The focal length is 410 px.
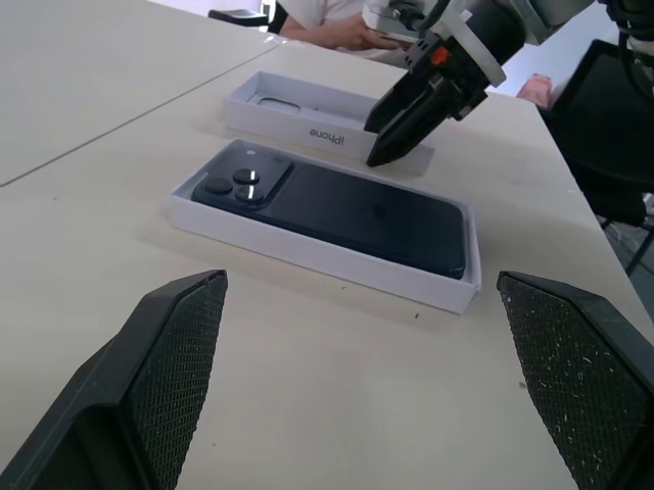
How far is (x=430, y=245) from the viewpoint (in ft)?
0.726

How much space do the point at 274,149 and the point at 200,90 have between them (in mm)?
199

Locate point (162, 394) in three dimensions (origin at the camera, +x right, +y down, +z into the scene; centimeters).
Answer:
(-2.7, 2.5, 6.6)

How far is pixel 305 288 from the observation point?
213 mm

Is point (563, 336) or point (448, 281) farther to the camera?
point (448, 281)

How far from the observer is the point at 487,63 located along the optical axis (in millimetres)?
267

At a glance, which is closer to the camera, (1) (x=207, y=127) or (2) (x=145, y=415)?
(2) (x=145, y=415)

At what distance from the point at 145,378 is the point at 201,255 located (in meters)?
0.161

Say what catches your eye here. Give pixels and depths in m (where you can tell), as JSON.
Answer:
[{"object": "lid", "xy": [297, 110]}, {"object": "white box", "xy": [308, 242], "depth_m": 0.209}]

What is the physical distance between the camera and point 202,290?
8.8 centimetres

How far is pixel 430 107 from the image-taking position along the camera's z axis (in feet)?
0.941

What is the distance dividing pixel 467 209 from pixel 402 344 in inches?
4.57

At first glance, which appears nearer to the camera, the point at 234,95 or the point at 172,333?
the point at 172,333

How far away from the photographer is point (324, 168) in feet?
0.886

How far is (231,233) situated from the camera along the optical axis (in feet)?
0.720

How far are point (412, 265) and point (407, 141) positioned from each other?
0.134 meters

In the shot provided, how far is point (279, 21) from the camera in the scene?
39.43 inches

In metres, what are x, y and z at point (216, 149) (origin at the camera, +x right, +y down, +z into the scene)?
(-0.088, -0.078, 0.315)
